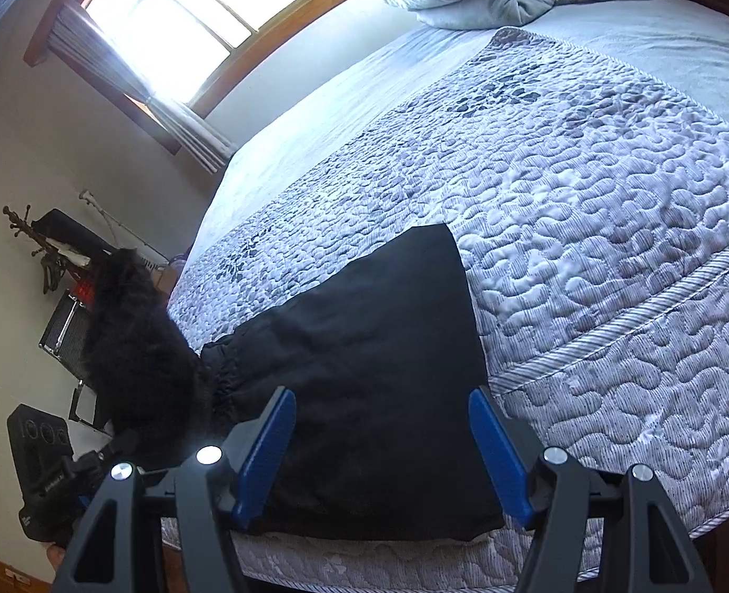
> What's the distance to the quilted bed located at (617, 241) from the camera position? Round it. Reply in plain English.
The z-distance from the camera to the quilted bed located at (617, 241) is 0.21 metres.
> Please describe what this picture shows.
A gripper with blue-padded fingers is open over a piece of black fabric lying on a bed with a grey quilted cover, with a fluffy black shape to the left and a bright window behind.
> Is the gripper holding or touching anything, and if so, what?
Nothing clearly held; its jaws are open
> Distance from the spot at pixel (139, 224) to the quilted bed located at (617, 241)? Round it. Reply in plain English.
The estimated distance from the spot at pixel (139, 224) to the quilted bed located at (617, 241) is 3.12 metres.
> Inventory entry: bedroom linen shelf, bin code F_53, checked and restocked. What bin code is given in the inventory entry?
F_53
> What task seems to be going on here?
Handling or folding fabric on a bed
